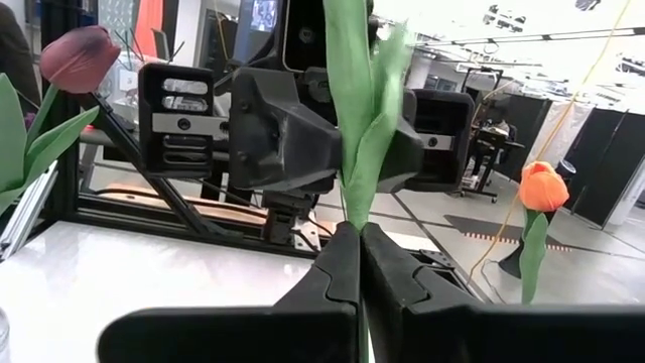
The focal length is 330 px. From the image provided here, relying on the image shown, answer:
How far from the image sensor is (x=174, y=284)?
47.2 cm

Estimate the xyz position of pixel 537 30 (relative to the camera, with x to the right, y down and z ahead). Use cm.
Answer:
(298.2, -216.4, 457.0)

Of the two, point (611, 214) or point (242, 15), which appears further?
point (611, 214)

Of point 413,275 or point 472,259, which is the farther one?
point 472,259

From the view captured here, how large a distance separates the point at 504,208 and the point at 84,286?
5110mm

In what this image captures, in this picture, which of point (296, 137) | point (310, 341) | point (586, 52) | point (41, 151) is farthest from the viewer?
point (586, 52)

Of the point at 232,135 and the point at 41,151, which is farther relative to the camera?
the point at 41,151

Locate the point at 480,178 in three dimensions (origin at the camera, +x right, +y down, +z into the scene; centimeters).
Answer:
(225.7, -6.3, 479.8)

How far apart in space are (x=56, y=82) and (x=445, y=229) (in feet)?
11.860

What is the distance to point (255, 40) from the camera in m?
1.190

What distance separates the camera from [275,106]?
6.05 inches

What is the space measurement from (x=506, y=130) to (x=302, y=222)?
4.712m

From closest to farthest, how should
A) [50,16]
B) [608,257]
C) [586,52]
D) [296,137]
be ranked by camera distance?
[296,137]
[50,16]
[608,257]
[586,52]

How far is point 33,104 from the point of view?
1.055 m

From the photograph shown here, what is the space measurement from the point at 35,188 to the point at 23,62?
859 mm

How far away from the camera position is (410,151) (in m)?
0.129

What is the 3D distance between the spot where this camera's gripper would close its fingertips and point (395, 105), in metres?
0.050

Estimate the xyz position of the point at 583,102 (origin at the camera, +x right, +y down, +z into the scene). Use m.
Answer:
(3.640, -1.153, 4.587)

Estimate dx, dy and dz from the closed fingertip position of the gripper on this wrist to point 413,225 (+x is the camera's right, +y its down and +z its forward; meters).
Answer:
(0.873, 0.414, 3.231)

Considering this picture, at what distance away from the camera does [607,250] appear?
12.993 feet

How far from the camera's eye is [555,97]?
15.460ft

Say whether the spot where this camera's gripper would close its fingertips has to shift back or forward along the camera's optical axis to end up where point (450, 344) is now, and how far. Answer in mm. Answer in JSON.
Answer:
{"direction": "back", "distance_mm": 66}

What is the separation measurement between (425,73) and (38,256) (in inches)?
216.42

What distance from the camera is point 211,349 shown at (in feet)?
0.116

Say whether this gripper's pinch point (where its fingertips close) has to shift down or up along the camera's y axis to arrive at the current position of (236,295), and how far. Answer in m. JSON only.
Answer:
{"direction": "down", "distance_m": 0.150}

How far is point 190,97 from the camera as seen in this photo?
0.565ft

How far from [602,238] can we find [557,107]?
1.885 meters
